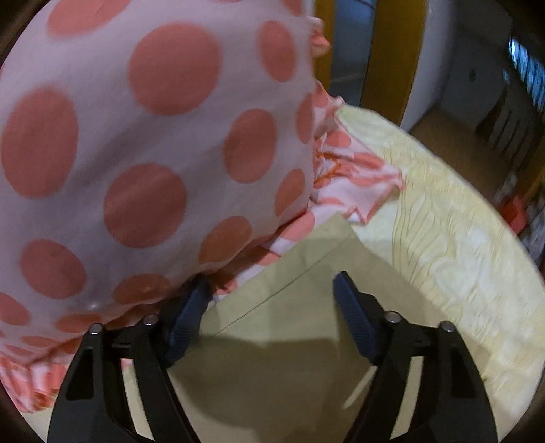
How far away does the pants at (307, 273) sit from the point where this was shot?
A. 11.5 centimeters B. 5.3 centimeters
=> A
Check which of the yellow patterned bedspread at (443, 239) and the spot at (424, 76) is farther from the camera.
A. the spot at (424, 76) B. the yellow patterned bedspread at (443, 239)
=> A
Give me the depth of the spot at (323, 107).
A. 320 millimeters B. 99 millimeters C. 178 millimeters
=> C
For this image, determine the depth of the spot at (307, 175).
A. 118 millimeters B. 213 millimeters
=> A
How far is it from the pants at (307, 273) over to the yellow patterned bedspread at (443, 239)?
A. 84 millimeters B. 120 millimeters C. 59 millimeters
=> B
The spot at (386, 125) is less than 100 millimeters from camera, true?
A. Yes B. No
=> B
